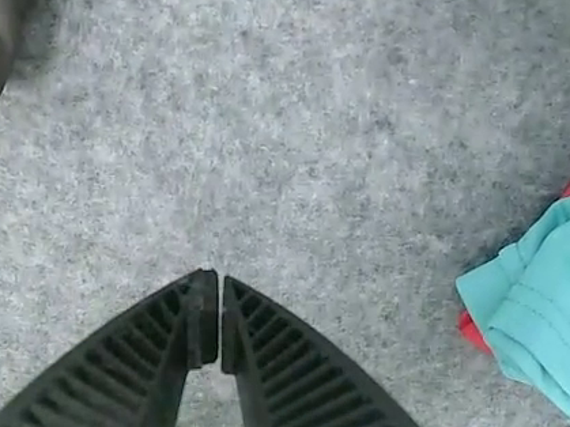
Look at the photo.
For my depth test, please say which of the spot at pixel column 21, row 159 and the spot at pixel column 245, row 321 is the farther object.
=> spot at pixel column 21, row 159
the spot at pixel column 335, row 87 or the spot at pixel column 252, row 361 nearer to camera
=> spot at pixel column 252, row 361
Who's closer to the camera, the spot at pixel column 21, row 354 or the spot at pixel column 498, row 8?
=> spot at pixel column 498, row 8
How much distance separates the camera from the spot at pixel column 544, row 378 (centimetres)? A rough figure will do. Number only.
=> 22
